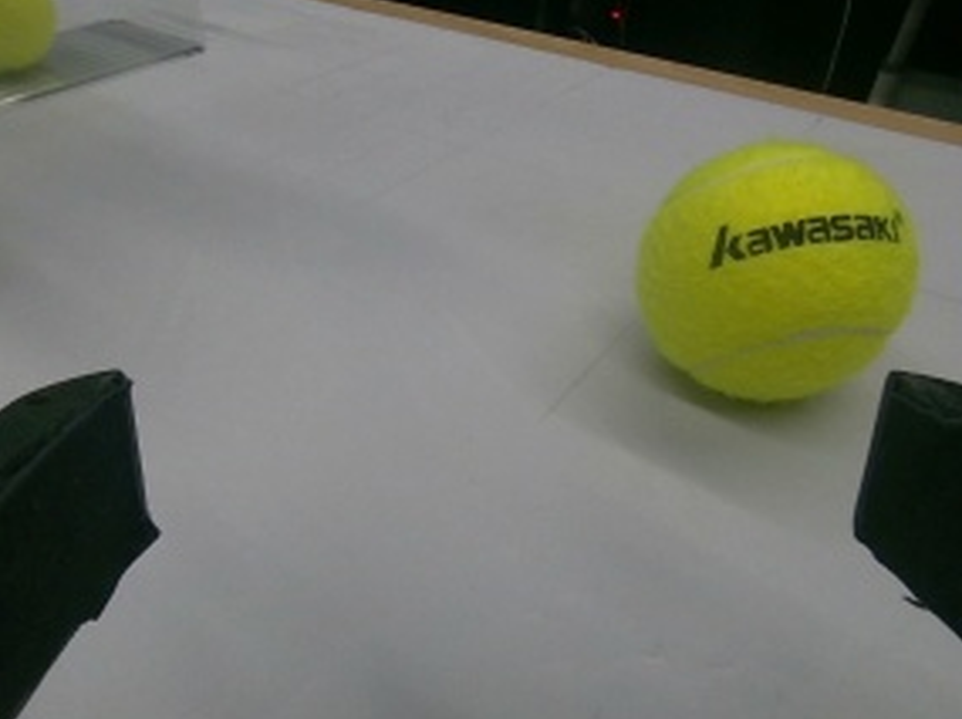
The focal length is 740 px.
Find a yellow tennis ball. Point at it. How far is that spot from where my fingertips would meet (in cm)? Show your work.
Where the fingertips would meet: at (495, 417), depth ≈ 11.2 cm
Yellow tennis ball: at (778, 254), depth ≈ 16.2 cm
Forward = object depth - fingertip depth = 16.2 - 11.2 = 5.0 cm
Right of the fingertips ≈ 6.7 cm
Down from the fingertips ≈ -3.3 cm
Total distance = sqrt(forward^2 + right^2 + down^2) = sqrt(5.0^2 + 6.7^2 + (-3.3)^2) = 9.0 cm
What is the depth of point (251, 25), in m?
0.48
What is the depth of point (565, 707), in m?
0.14
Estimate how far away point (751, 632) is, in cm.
15.0
